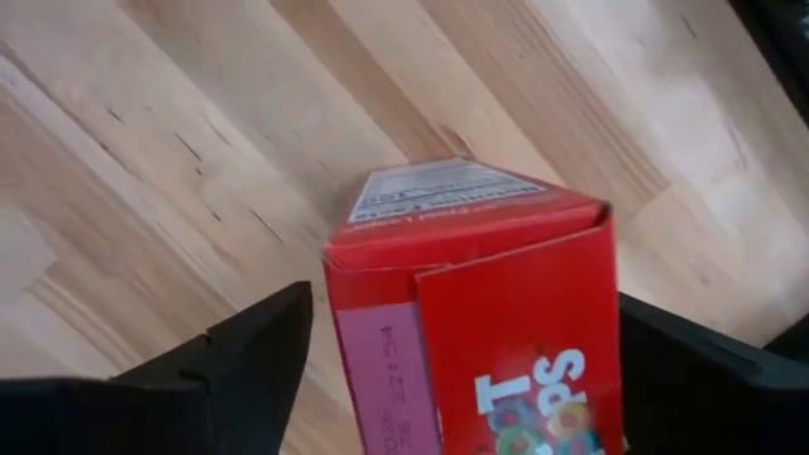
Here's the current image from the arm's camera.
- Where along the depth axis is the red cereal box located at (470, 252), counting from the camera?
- ~0.059 metres.
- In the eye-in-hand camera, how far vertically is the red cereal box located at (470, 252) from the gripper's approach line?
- Up by 0.032 metres.
